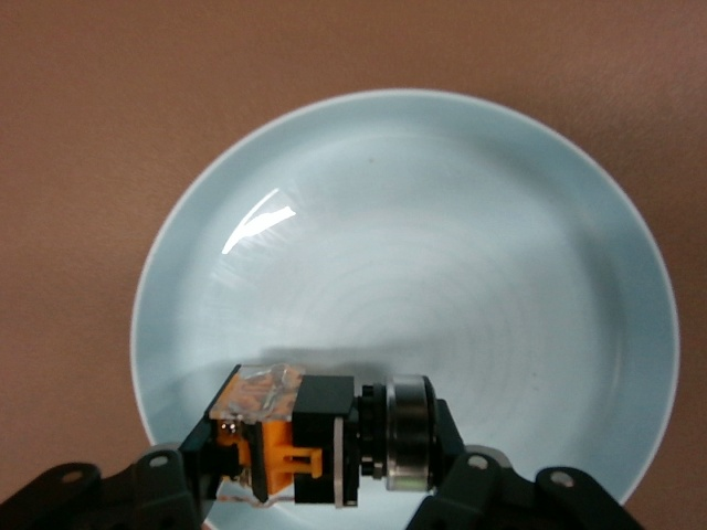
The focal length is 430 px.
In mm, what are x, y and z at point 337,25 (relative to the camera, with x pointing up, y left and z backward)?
(84, 7, -147)

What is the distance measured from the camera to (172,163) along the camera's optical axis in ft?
0.52

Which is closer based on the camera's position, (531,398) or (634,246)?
(634,246)

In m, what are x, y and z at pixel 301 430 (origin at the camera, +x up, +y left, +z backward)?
(-0.044, 0.015, -0.117)

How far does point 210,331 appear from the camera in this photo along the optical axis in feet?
0.52

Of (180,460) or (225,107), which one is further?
(225,107)

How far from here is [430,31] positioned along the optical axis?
0.15 meters

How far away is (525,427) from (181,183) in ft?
0.52

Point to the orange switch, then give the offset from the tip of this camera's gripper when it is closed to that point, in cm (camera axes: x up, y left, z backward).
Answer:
(320, 437), offset (1.6, 0.0, 4.7)

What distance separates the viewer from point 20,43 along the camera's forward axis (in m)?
0.15

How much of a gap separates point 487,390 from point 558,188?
0.08 meters

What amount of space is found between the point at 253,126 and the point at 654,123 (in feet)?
0.46

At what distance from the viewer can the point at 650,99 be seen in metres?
0.15

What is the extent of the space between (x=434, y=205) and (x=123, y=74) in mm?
121

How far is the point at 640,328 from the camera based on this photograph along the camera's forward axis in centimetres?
14.4

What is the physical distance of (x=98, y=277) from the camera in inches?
6.58

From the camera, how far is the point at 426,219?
149mm
